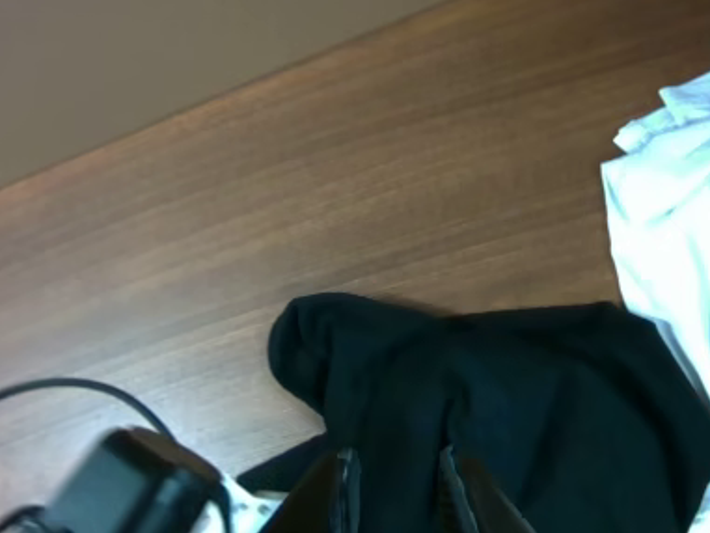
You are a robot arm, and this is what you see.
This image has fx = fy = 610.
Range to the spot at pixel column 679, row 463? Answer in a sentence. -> The camera is 375 mm from the spot at pixel column 679, row 463.
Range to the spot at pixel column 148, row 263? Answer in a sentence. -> The camera is 586 mm from the spot at pixel column 148, row 263.
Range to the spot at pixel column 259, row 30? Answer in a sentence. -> The camera is 542 mm from the spot at pixel column 259, row 30.
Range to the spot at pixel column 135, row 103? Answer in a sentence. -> The camera is 599 mm from the spot at pixel column 135, row 103.
